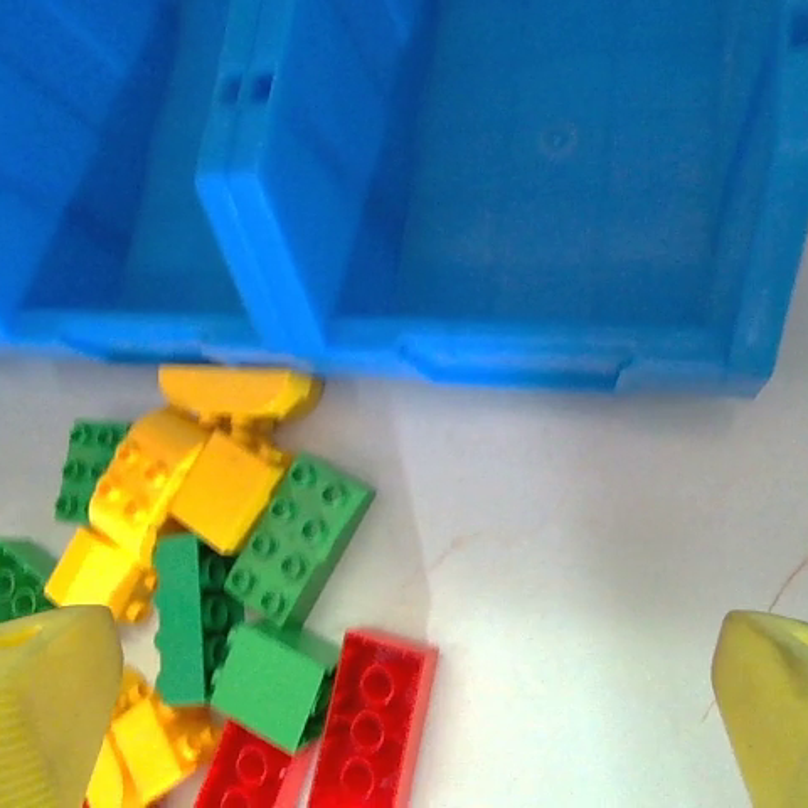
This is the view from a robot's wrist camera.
Input: the move from the red lego seen at [376, 714] to the smooth-faced green block seen at [275, 677] in camera left/right, up/down, forward/back?
Output: 0.037m left, 0.012m up, 0.002m forward
Input: Would the smooth-faced green block seen at [275, 677] be narrow enough for fingers opened to 0.052m?
Output: Yes
